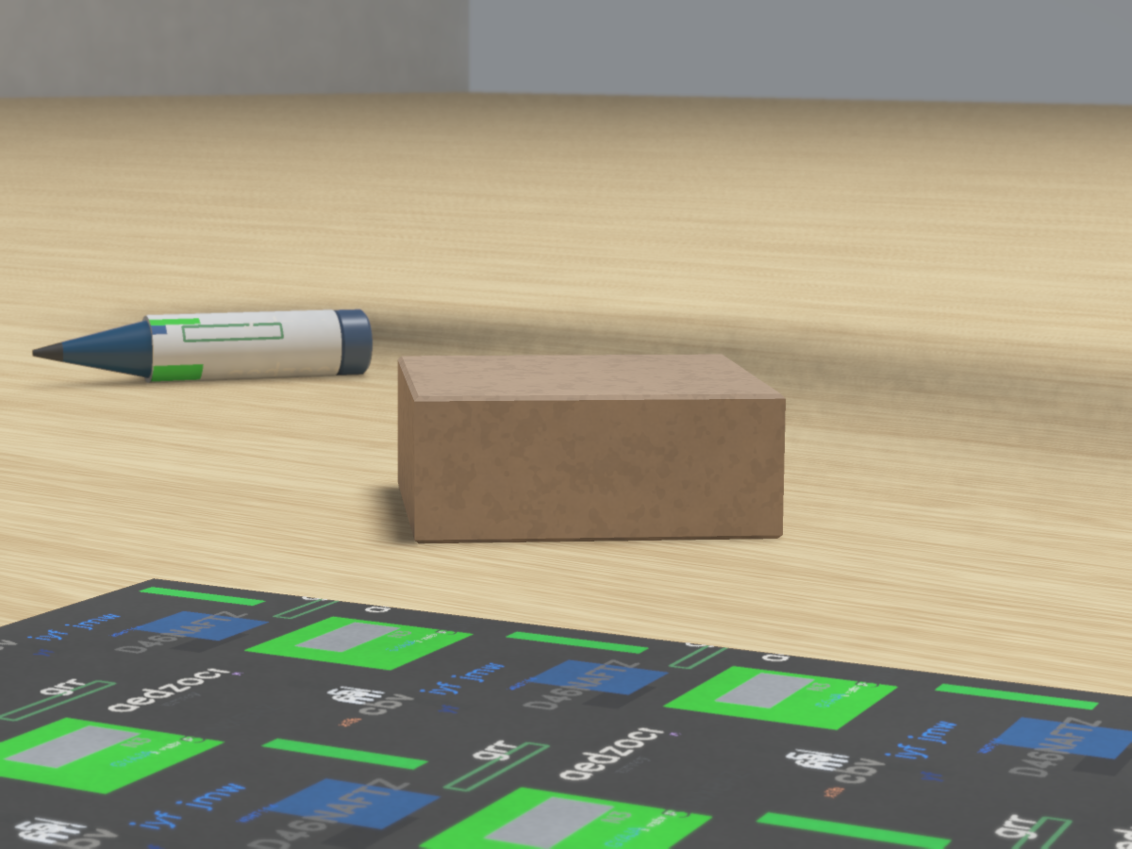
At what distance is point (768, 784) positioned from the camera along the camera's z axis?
0.262m

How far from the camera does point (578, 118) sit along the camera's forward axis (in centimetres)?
343.1

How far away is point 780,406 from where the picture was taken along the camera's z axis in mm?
444

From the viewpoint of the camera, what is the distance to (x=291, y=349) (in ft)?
2.149

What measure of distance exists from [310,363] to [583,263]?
389mm

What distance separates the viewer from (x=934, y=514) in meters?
0.474

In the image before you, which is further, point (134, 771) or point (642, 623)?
point (642, 623)

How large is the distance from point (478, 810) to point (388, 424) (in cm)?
33.5

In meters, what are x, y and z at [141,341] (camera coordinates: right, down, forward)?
(-0.111, -0.022, 0.643)

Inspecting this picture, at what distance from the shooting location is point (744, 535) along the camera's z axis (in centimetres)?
44.7

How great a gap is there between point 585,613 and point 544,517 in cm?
5.7

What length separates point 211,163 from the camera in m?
1.936

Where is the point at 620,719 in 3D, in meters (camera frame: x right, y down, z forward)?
(0.006, 0.034, 0.287)

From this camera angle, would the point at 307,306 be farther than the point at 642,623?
Yes

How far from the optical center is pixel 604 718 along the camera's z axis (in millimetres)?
287

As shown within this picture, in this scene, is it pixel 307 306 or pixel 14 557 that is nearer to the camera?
pixel 14 557

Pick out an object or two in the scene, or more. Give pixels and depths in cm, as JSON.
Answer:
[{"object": "marker", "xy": [226, 346], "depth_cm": 64.9}]

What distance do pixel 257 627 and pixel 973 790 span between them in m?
0.111
